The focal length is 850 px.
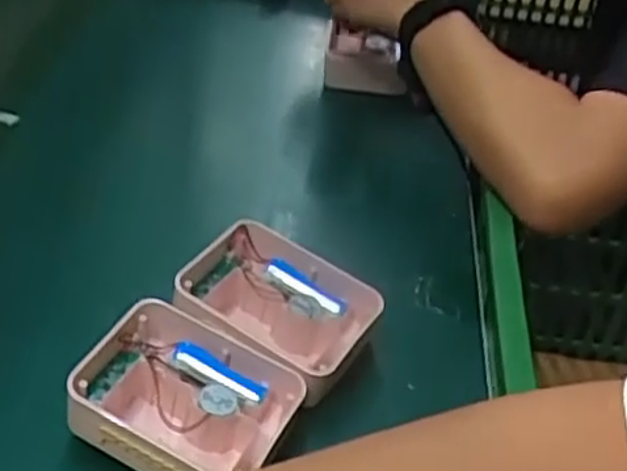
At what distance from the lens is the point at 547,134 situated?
659 millimetres

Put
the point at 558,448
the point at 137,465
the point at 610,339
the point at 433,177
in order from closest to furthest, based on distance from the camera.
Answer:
the point at 558,448, the point at 137,465, the point at 610,339, the point at 433,177

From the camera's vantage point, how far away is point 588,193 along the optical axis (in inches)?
25.61

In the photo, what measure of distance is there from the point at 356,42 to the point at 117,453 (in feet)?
1.772

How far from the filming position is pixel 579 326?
84.1 centimetres

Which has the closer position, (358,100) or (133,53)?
(358,100)

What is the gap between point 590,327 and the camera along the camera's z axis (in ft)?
2.760

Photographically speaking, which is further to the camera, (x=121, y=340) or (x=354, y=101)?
(x=354, y=101)

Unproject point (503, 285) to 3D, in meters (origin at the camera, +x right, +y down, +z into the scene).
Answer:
(0.152, 0.040, 0.700)

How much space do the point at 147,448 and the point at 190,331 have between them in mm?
98

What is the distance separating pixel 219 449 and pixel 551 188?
308mm

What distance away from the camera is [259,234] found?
2.081 ft

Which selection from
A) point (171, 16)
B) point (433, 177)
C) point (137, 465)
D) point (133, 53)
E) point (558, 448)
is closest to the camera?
point (558, 448)

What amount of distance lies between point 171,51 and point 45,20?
0.838ft

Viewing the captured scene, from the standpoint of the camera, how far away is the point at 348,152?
98.5cm

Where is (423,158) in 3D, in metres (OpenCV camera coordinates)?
(0.117, -0.083, 0.931)

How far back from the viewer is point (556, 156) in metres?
0.621

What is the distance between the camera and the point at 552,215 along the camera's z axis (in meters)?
0.667

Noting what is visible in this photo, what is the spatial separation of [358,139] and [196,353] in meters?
0.472

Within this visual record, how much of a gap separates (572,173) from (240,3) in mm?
598

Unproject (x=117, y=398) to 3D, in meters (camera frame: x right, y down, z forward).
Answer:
(-0.125, 0.104, 0.532)

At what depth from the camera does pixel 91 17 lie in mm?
1307

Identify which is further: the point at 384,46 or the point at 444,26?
the point at 384,46
